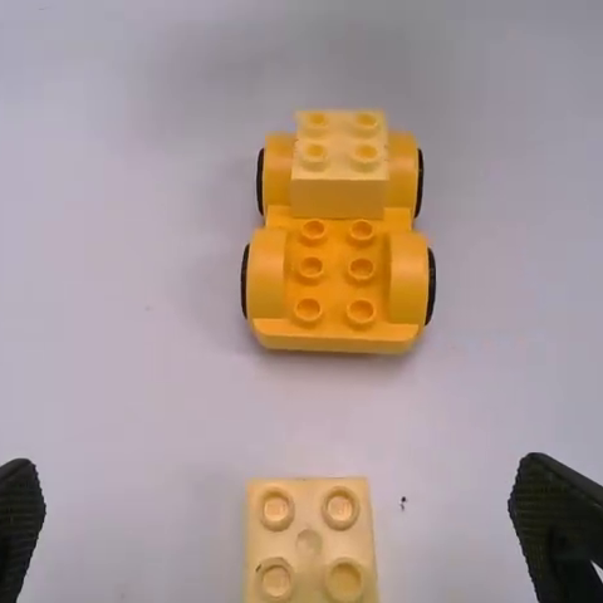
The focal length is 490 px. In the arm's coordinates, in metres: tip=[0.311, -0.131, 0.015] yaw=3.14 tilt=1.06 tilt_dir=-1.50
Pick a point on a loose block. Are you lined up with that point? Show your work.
Loose block: pixel (310, 539)
Going straight down, the gripper lands at: (296, 518)
Offset right in the picture ≈ 0.003 m
Offset up in the picture ≈ -0.005 m
Picture right, in the arm's axes = (cos(yaw), sin(yaw)) = (cos(3.14), sin(3.14)) = (-1.000, 0.002)
Picture up, in the arm's axes = (-sin(yaw), cos(yaw)) = (-0.002, -1.000)
Move = offset right × picture right + offset up × picture up = 0.003 × (-1.000, 0.002) + (-0.005) × (-0.002, -1.000) = (-0.003, 0.005) m
Target = tip + move = (0.311, -0.131) + (-0.003, 0.005) = (0.308, -0.126) m
Length of the move = √((-0.003)² + 0.005²) = 0.006 m
Lined up (within 0.02 m)? 0.006 < 0.02, so yes
